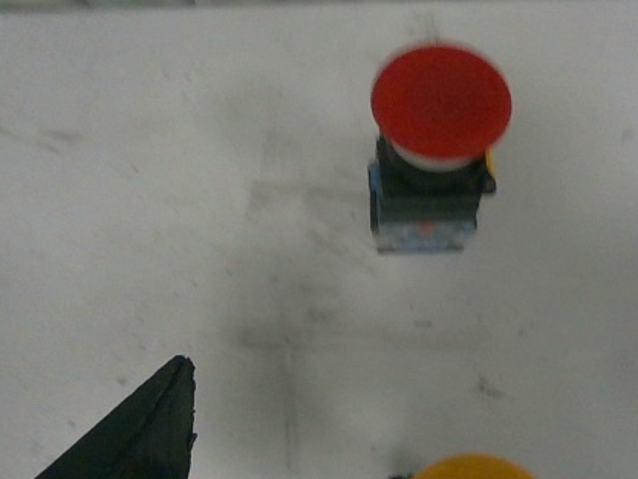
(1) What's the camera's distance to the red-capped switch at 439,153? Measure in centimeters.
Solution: Around 15.5 cm.
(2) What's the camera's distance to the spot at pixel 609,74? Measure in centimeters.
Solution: Around 25.2 cm.
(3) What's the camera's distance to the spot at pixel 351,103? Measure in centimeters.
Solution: Around 25.1 cm.
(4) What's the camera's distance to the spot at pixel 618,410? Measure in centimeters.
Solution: Around 19.5 cm.
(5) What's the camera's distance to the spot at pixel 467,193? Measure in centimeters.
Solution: Around 18.5 cm.
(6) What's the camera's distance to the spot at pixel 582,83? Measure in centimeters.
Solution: Around 25.0 cm.
